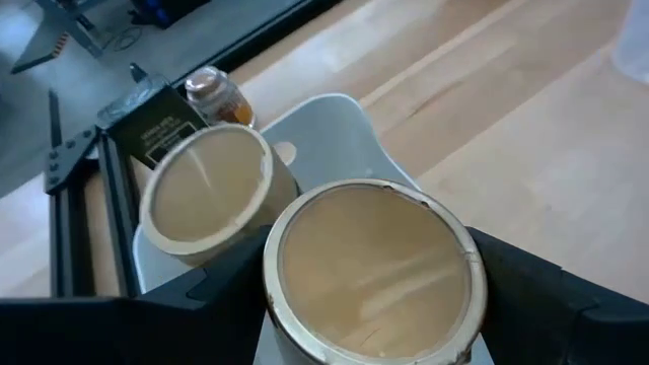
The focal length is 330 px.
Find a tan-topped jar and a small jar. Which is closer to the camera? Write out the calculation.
Tan-topped jar: pixel (370, 273), depth ≈ 9.0 cm
Small jar: pixel (216, 93), depth ≈ 26.9 cm
Compare the depths: 9.0 < 26.9
Closer: tan-topped jar
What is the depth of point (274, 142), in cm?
18.4
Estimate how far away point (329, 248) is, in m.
0.091
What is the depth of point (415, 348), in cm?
7.5
